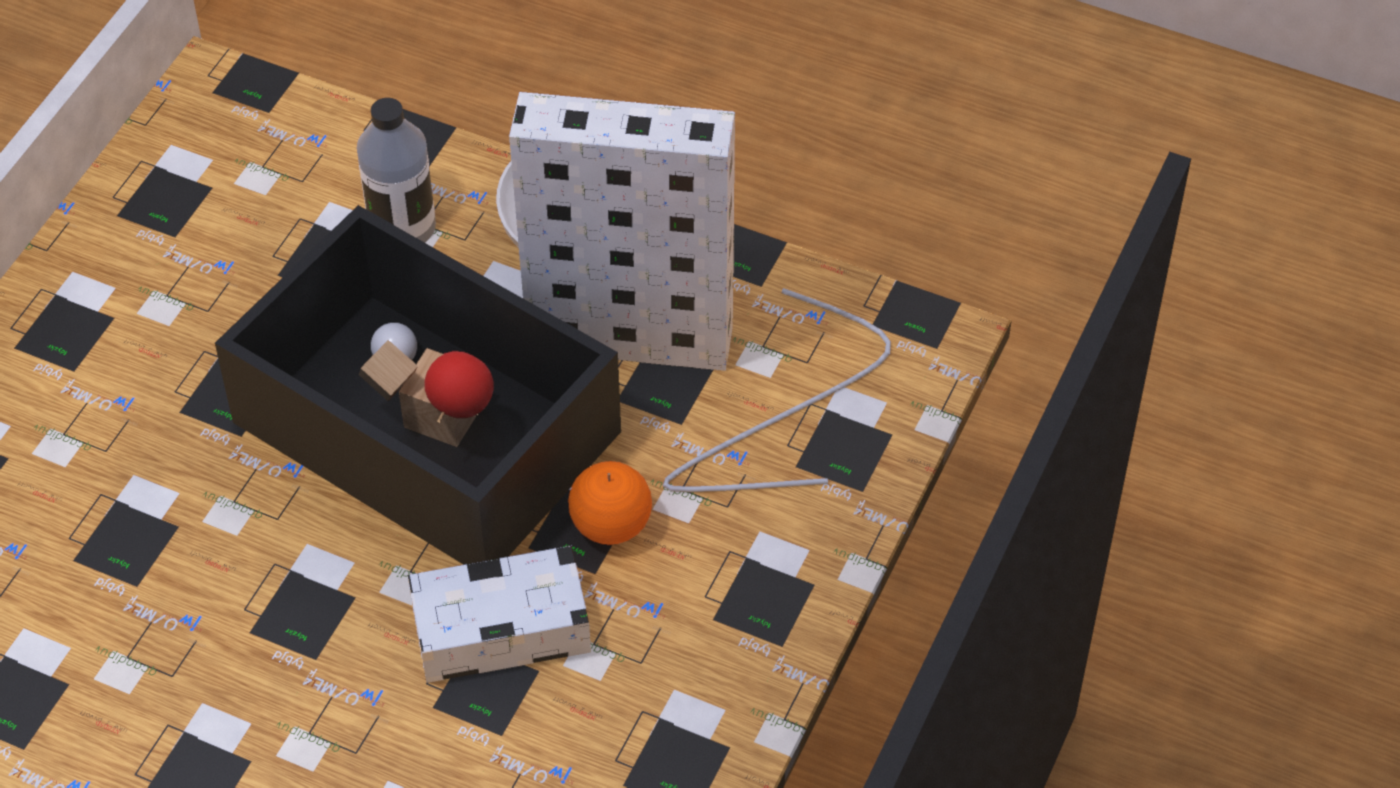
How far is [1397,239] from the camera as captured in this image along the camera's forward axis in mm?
3554

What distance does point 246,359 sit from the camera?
8.051 ft

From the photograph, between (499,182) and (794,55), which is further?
(794,55)

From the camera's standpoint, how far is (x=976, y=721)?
2.325 metres

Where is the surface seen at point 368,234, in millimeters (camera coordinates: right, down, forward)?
(-308, -148, 2566)

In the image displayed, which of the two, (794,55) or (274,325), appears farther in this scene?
(794,55)

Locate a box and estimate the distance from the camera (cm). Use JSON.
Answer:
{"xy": [499, 614], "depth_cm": 237.4}

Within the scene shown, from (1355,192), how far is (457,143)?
4.519 ft

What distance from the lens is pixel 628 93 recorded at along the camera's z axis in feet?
12.179

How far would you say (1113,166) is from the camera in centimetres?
363.1

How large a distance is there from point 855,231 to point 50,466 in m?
1.333

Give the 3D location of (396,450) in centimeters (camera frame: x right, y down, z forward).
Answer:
(-26.3, 4.9, 239.3)

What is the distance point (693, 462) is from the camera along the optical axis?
8.290ft

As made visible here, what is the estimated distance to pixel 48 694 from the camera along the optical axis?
2.385 metres

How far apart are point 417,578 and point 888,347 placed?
514 mm

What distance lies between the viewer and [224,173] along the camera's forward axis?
274.8 centimetres

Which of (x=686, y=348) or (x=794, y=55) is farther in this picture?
(x=794, y=55)

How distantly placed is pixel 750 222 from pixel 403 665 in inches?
51.14
